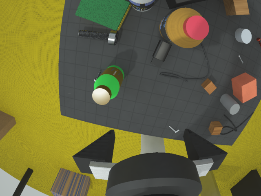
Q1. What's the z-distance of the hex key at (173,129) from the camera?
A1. 37.3 cm.

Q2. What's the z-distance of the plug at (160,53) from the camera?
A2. 26.9 cm.

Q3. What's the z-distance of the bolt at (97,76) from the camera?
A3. 31.5 cm.

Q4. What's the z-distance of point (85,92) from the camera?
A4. 34.5 cm.

